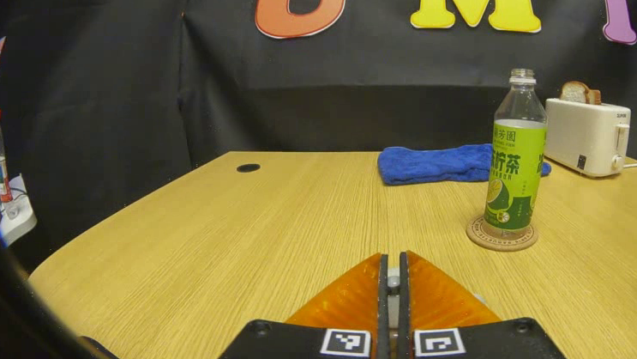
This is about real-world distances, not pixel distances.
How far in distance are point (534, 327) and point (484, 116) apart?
64.2cm

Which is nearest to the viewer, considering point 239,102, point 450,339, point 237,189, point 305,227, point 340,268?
point 450,339

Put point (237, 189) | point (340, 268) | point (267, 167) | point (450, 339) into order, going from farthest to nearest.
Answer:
point (267, 167)
point (237, 189)
point (340, 268)
point (450, 339)

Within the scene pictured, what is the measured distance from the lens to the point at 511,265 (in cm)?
21.2

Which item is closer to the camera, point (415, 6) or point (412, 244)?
point (412, 244)

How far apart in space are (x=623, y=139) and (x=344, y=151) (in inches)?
25.98

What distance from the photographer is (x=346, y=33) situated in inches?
23.87

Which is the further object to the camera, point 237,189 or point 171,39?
point 171,39

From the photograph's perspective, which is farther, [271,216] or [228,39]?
[228,39]

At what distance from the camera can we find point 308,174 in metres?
0.559

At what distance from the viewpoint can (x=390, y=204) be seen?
1.287ft

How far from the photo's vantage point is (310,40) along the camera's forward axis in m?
0.642

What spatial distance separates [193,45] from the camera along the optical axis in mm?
743

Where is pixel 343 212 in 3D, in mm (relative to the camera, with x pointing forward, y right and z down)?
(388, 34, 54)

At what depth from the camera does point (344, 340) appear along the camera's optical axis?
0.074 meters

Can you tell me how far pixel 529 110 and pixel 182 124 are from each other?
0.911m

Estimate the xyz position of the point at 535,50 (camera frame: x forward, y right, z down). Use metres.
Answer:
(0.439, 0.514, -0.354)

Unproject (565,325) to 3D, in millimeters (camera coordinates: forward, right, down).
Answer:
(118, 173, 144)

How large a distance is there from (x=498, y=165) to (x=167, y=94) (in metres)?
0.893

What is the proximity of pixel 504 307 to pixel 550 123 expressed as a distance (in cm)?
52.1

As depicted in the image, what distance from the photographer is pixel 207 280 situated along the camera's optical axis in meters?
0.252

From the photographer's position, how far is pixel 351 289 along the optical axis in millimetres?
116

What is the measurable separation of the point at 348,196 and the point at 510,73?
513mm
